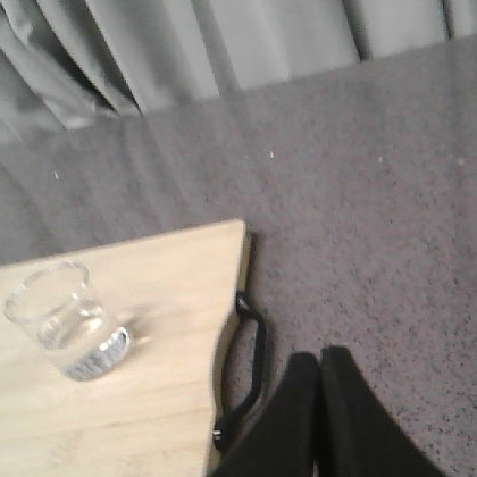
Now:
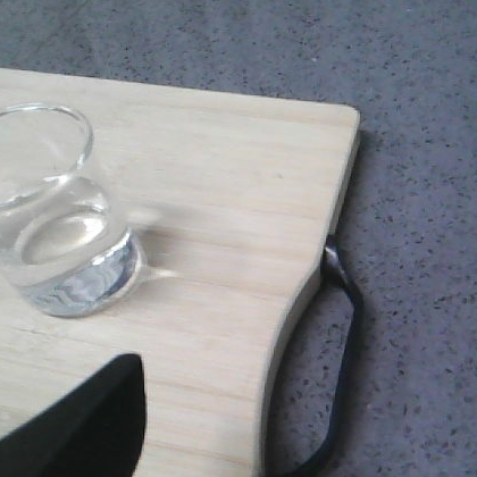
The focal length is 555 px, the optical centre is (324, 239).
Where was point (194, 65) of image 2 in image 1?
[139, 227]
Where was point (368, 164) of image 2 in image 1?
[259, 249]
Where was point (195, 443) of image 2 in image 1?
[179, 409]
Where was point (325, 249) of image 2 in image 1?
[237, 300]
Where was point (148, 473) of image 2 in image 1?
[156, 430]
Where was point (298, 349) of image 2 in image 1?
[232, 358]
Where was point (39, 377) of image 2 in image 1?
[85, 411]
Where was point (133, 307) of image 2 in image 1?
[130, 361]
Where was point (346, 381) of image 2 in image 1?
[259, 359]
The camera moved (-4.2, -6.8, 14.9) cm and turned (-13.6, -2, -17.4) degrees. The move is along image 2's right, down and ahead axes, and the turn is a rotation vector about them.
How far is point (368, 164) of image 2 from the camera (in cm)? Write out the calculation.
In image 1: (259, 249)
Lens distortion: small
With the camera's turn undone = (259, 249) rotated by (13.6, 2, 17.4) degrees = (297, 100)
Parallax in x = 297 - 368 = -71 px
Pixels from centre = 297 - 324 = -27 px
Depth = (focal length × move right - pixels from centre × move ahead) / parallax = (555 × (-4.2) - (-27) × 14.9) / (-71) = (-2331 - (-402.3)) / (-71) = -1928.7 / (-71) = 27.2 cm
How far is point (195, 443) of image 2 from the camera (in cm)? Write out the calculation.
In image 1: (179, 409)
Lens distortion: small
With the camera's turn undone = (179, 409) rotated by (13.6, 2, 17.4) degrees = (181, 228)
Parallax in y = 228 - 443 = -215 px
Pixels from centre = 228 - 239 = -11 px
Depth = (focal length × move down - pixels from centre × move ahead) / parallax = (555 × (-6.8) - (-11) × 14.9) / (-215) = (-3774 - (-163.9)) / (-215) = -3610.1 / (-215) = 16.8 cm
